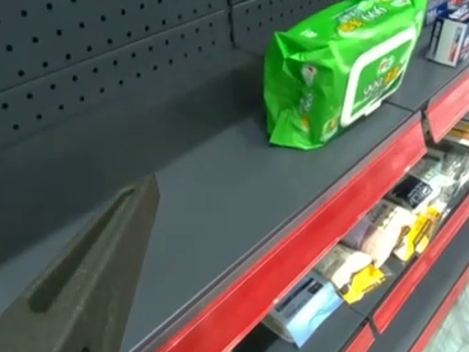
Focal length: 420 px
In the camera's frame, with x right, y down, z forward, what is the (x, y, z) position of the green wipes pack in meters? [0.041, -0.121, 0.349]
